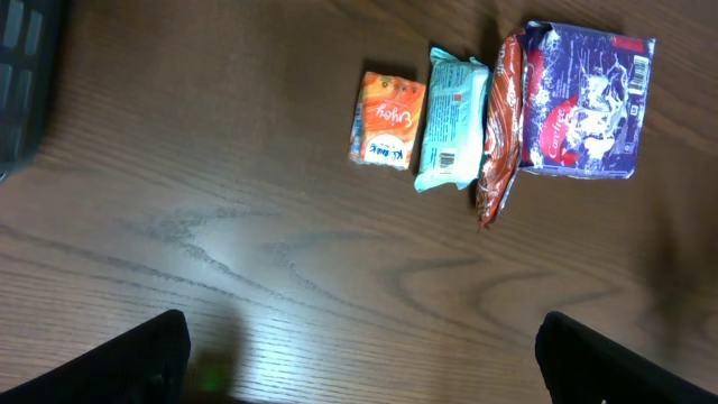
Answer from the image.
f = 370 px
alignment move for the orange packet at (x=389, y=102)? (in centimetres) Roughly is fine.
2 centimetres right, then 1 centimetre up
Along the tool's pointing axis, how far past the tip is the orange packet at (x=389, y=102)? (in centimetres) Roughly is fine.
24 centimetres
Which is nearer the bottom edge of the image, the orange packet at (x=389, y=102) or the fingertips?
the fingertips
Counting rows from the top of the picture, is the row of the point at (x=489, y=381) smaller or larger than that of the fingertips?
larger
